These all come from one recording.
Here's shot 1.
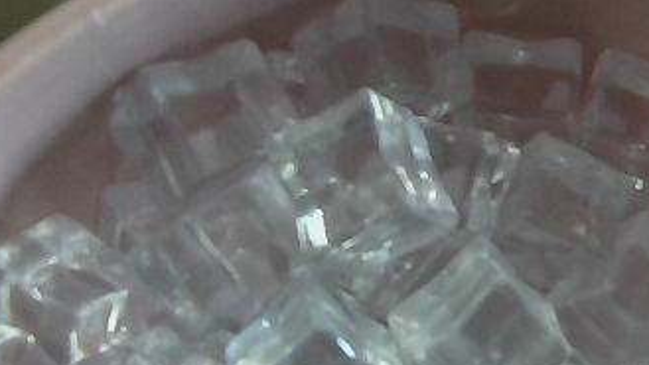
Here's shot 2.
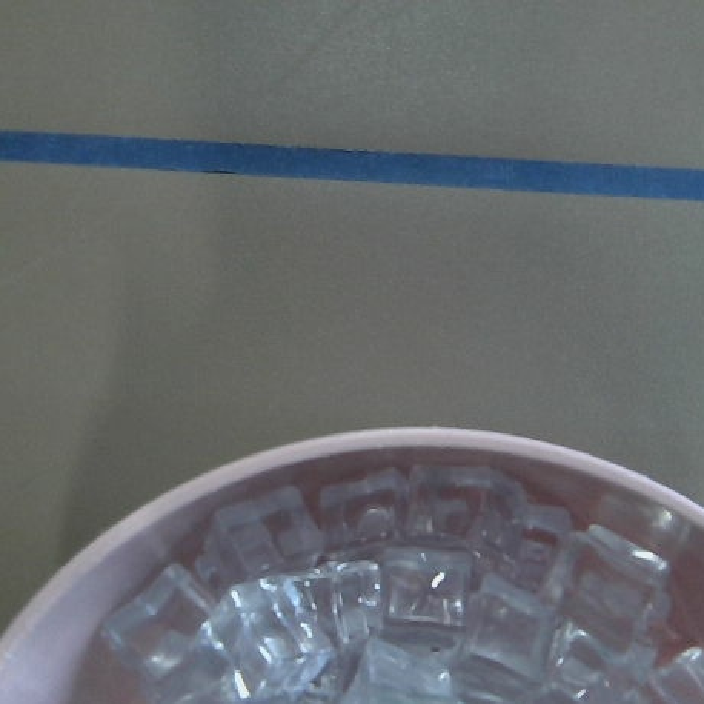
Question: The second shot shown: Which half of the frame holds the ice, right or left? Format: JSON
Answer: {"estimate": "left"}

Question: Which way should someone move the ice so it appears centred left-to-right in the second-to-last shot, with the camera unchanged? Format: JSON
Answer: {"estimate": "right"}

